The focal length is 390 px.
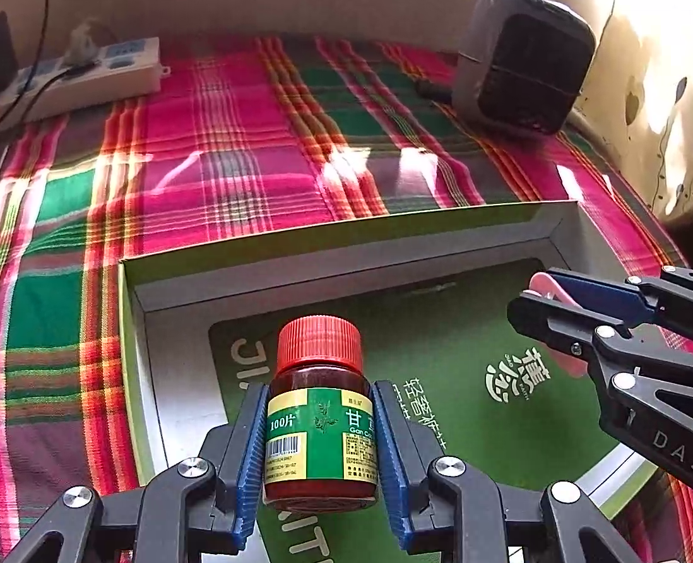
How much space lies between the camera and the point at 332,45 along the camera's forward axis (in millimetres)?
360

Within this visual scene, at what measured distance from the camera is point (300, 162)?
0.22 metres

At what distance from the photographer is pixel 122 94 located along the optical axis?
0.23m

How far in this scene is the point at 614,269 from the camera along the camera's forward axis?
188mm

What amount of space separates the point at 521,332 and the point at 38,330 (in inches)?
8.27

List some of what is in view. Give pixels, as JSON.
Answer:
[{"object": "brown glass pill bottle", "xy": [319, 420]}]

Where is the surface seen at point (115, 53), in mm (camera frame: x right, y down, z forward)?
(-185, -190, 238)

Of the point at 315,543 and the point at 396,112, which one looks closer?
the point at 315,543

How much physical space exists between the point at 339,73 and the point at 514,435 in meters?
0.32

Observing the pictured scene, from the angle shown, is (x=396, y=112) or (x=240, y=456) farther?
(x=396, y=112)

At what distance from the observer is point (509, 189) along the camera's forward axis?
0.26 meters

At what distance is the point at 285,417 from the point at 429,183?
18.4cm

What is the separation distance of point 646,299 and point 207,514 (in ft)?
0.58

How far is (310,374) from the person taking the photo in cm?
10.2

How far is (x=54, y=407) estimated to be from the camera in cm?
11.3

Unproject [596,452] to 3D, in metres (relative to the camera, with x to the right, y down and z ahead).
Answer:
(0.126, 0.083, 0.150)

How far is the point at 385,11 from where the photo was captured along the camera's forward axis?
0.36m

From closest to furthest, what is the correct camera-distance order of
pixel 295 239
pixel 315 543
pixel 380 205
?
pixel 315 543 < pixel 295 239 < pixel 380 205
